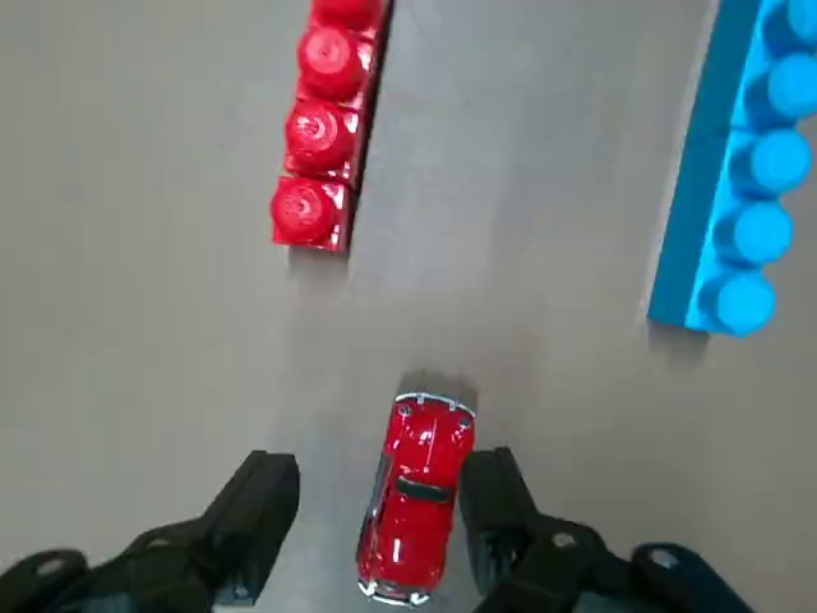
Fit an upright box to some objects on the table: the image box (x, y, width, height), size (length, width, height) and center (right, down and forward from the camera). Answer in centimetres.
red toy brick: [296, 27, 79, 84]; [3.0, 2.9, 5.5]; [-3.1, -10.4, 23.0] cm
red toy brick: [285, 100, 81, 88]; [3.2, 3.1, 5.5]; [-3.7, -7.3, 23.2] cm
red toy brick: [271, 176, 81, 77]; [3.0, 3.0, 5.5]; [-4.2, -4.2, 23.4] cm
blue toy brick: [648, 130, 163, 206]; [9.3, 3.0, 5.4]; [15.1, -3.4, 23.9] cm
red toy car: [356, 392, 119, 215]; [11.3, 4.2, 4.8]; [0.1, 10.1, 25.0] cm

